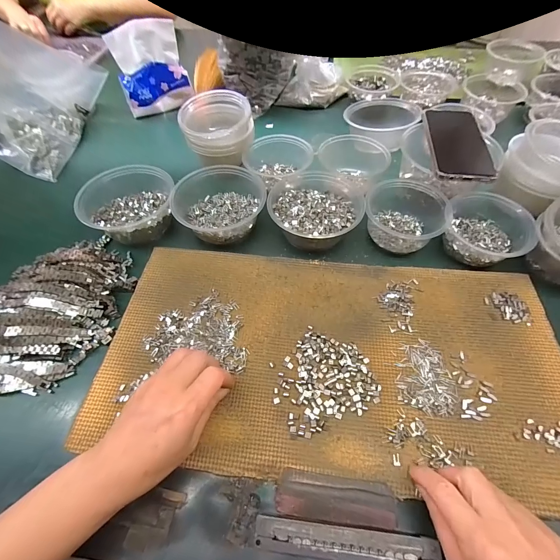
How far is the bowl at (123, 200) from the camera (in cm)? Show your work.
Opposite edges: (72, 206), (170, 206)
Real size parallel to the image plane ≈ 14.8 cm
Size in the image = 170 - 72 = 98 px
Focal length ≈ 290 px
Distance = focal length · real size / size in the image = 290 · 14.8 / 98 = 43.8 cm
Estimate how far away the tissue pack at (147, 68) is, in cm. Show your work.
Opposite edges: (135, 19), (163, 113)
Real size parallel to the image plane ≈ 20.7 cm
Size in the image = √((163 - 135)² + (113 - 19)²) = 98 px
Distance = focal length · real size / size in the image = 290 · 20.7 / 98 = 61.3 cm
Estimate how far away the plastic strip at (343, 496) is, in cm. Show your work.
Opposite edges: (276, 490), (396, 510)
Real size parallel to the image plane ≈ 11.1 cm
Size in the image = √((396 - 276)² + (510 - 490)²) = 122 px
Distance = focal length · real size / size in the image = 290 · 11.1 / 122 = 26.4 cm
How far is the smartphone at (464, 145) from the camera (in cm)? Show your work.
Opposite edges: (425, 111), (496, 177)
Real size parallel to the image plane ≈ 14.2 cm
Size in the image = √((496 - 425)² + (177 - 111)²) = 97 px
Distance = focal length · real size / size in the image = 290 · 14.2 / 97 = 42.5 cm
